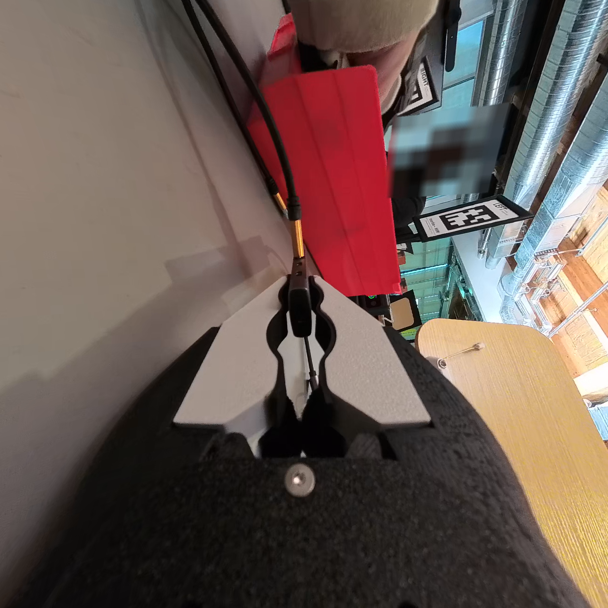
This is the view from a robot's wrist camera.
Operator: Camera distance of the surface at (528, 169)? Measure in millimeters. Format: JSON
Robot: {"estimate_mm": 3329}
Operator: distance from the surface at (471, 54) to the surface at (214, 170)? Measure in millimeters. Format: JSON
Robot: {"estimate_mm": 6040}
Operator: Guess how far the surface at (39, 474) is from the lens. Measure in millimeters. Format: JSON
Robot: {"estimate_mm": 60}
Operator: How far away from the viewer does the surface at (87, 193) sit? Measure in millimeters. Format: JSON
Robot: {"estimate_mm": 81}
